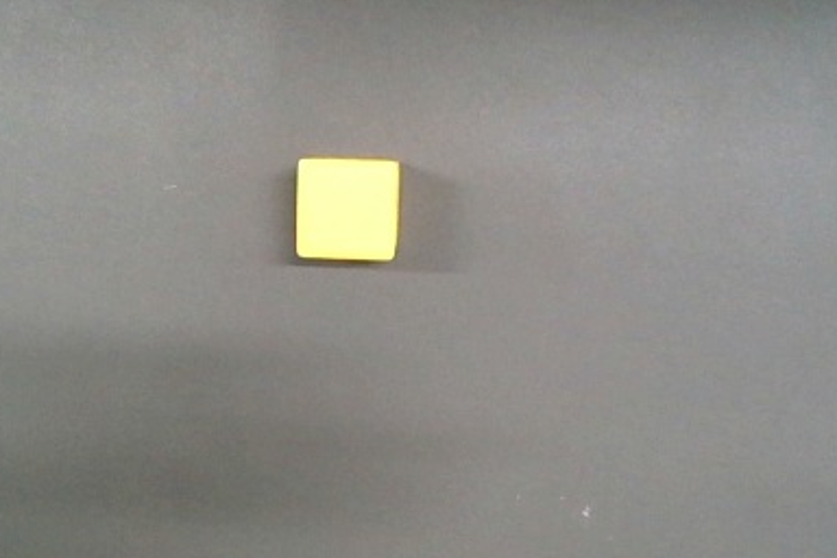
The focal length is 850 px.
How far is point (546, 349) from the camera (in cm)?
48.9
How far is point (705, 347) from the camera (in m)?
0.486
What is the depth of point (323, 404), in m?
0.499
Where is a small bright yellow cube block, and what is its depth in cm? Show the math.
Location: (349, 199)
Opposite edges: (296, 207), (396, 211)
Size in pixels = √((396 − 296)² + (211 − 207)²) = 100 px
Physical size ≈ 5.1 cm
Distance from the camera = focal length × physical size ÷ size in pixels = 850 × 5.1 ÷ 100 = 43.4 cm
